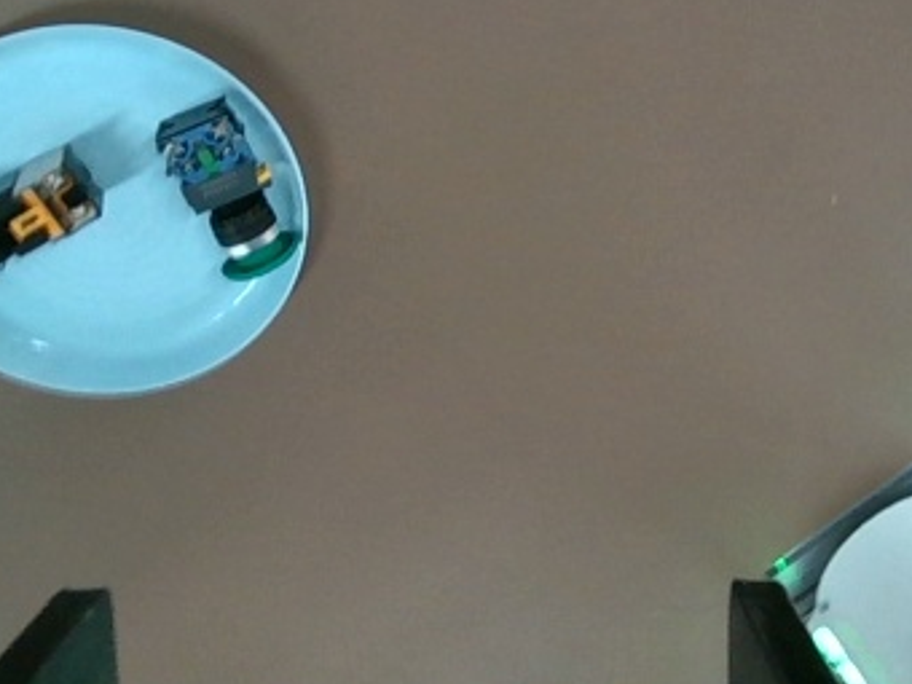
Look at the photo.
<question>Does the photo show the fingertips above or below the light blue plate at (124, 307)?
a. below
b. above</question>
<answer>a</answer>
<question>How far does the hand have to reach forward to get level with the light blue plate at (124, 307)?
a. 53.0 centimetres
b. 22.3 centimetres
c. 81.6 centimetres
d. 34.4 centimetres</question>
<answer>d</answer>
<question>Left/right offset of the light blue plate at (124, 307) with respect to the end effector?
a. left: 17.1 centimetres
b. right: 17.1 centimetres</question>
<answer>a</answer>
